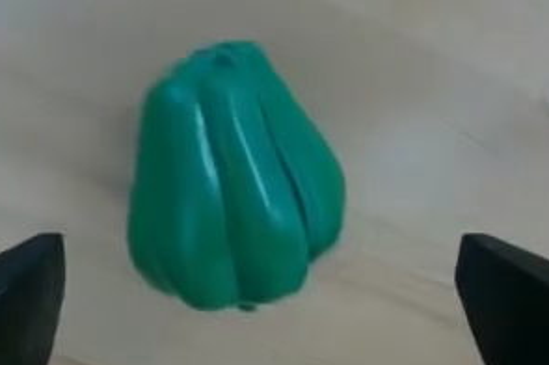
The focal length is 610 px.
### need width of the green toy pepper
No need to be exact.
43 mm

